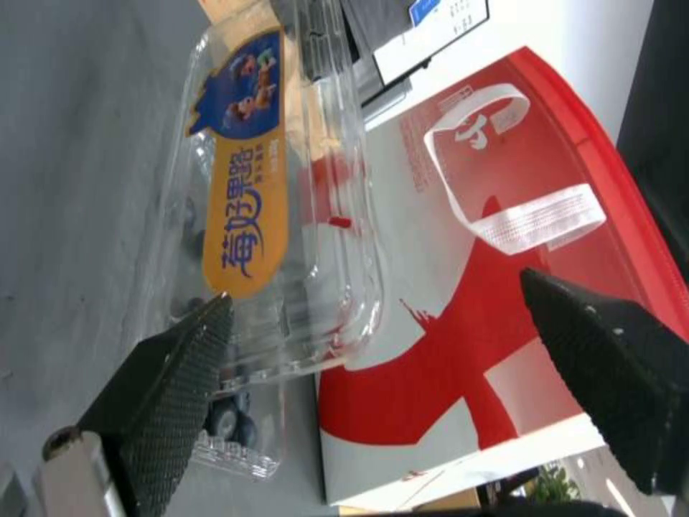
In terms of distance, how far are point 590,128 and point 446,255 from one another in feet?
0.41

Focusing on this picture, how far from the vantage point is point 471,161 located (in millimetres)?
291

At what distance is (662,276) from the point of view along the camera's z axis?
22.7 centimetres

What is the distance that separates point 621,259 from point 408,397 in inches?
6.39

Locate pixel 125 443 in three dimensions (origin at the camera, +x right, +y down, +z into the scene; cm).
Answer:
(-4.0, 2.5, 6.3)

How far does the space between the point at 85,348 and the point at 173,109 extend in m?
0.13

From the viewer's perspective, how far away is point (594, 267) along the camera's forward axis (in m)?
0.24

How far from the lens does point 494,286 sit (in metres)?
0.26

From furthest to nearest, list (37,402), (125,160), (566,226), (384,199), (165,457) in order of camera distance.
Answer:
(384,199), (566,226), (125,160), (37,402), (165,457)

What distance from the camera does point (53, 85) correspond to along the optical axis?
5.82 inches

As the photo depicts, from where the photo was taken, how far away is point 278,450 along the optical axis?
22.7 centimetres

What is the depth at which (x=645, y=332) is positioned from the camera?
0.268 feet

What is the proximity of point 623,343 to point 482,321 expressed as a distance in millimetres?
186

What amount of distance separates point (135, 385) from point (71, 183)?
10.6cm

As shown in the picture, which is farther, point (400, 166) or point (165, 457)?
point (400, 166)

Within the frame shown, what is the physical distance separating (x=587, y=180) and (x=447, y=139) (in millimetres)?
107

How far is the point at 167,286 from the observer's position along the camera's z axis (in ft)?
0.56

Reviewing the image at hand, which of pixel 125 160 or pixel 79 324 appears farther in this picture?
pixel 125 160

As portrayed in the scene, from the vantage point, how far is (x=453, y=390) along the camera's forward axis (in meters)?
0.26

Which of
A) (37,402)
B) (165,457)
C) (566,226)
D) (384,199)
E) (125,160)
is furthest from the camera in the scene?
(384,199)

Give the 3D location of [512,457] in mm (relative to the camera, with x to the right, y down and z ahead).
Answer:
(137, 121, 285)

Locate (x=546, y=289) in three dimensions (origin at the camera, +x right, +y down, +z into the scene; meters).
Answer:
(0.062, 0.007, 0.108)

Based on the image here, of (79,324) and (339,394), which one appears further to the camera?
(339,394)
